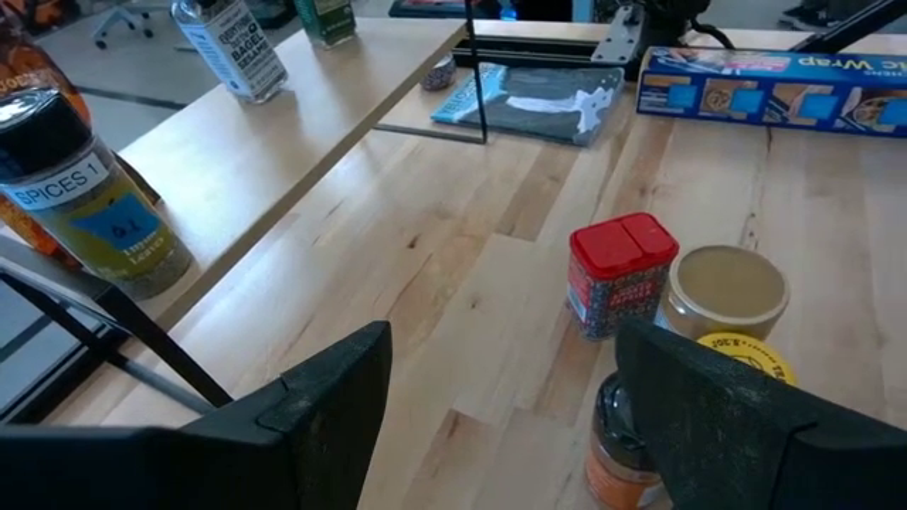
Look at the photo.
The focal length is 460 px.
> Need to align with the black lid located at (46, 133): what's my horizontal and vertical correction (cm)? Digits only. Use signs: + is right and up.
[-18.3, 4.0]
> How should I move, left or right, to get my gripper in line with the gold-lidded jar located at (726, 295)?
right
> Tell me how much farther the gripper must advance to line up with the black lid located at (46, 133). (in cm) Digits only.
10.0
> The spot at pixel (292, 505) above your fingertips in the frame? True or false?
False
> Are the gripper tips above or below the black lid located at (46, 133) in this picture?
Below
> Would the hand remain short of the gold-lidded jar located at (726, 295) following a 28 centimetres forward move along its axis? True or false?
False
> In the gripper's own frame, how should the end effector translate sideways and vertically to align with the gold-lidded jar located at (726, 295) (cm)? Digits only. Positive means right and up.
[13.4, -4.7]
